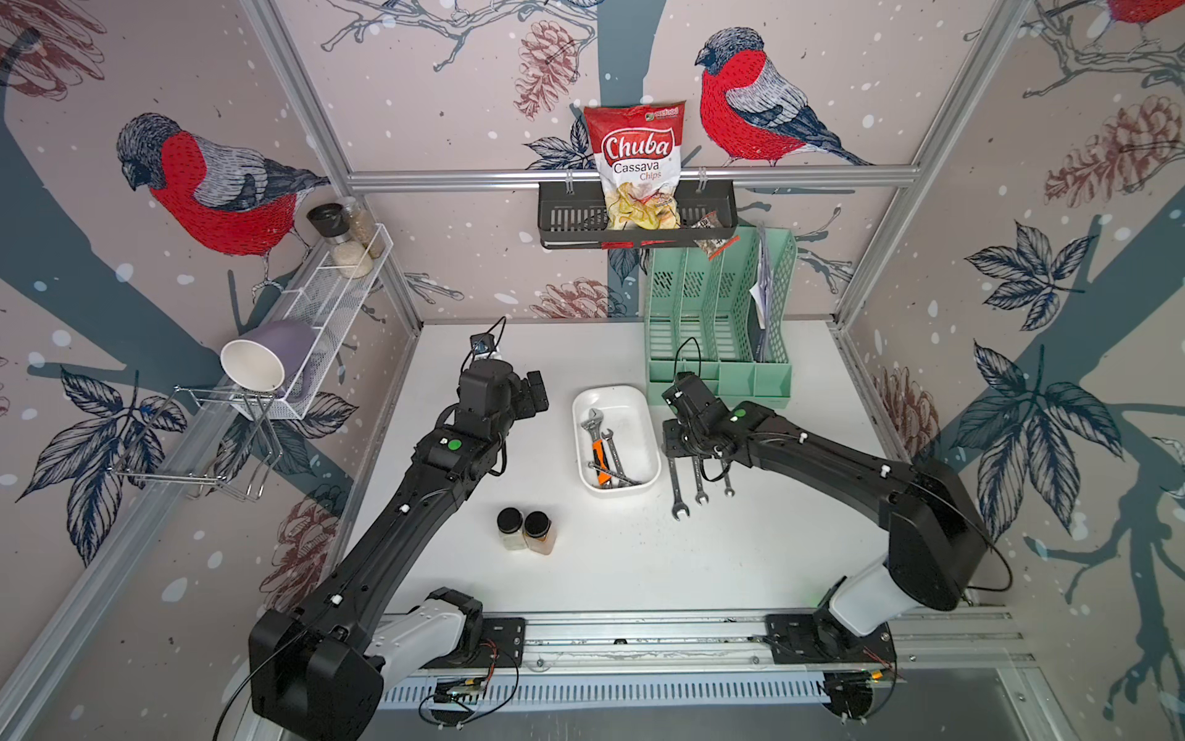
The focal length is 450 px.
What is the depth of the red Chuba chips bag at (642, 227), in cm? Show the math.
Physical size ≈ 14.4 cm
Endpoints: (607, 228), (678, 226)
Size in pixels = √((678 - 607)² + (228 - 226)²) = 71 px
Distance = focal length · physical size / size in pixels = 450 · 14.4 / 71 = 91.3 cm
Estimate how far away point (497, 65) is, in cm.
81.7
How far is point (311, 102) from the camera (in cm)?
82.1
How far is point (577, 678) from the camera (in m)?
0.726
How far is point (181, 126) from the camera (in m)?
0.613
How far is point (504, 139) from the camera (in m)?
0.918
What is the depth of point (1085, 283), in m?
0.639
